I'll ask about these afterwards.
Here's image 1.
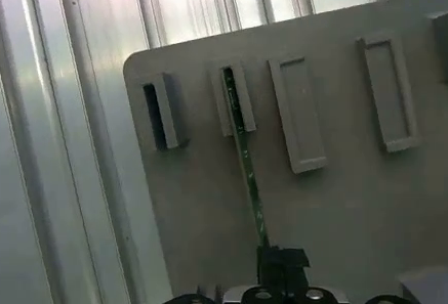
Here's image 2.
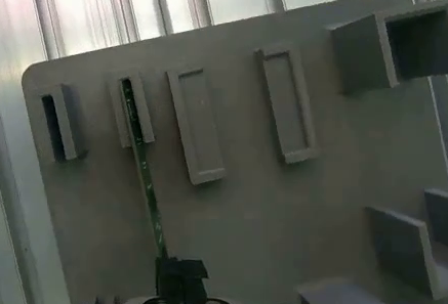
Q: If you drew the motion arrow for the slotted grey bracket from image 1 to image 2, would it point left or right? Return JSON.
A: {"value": "left"}
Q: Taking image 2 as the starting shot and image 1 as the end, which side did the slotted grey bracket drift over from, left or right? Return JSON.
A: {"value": "left"}
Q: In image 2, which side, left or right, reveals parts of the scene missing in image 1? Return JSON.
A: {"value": "right"}
